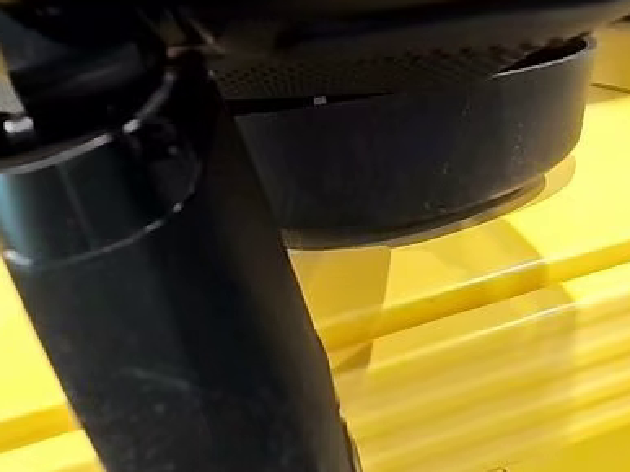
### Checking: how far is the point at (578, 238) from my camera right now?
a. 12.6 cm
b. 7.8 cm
a.

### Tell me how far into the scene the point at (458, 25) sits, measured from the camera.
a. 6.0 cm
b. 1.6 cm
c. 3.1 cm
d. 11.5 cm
a.

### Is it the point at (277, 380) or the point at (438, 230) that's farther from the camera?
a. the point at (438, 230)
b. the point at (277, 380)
a.

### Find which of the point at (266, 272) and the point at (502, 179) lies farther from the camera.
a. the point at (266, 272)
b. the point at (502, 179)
b.

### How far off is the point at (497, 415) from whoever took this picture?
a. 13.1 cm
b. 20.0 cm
a.

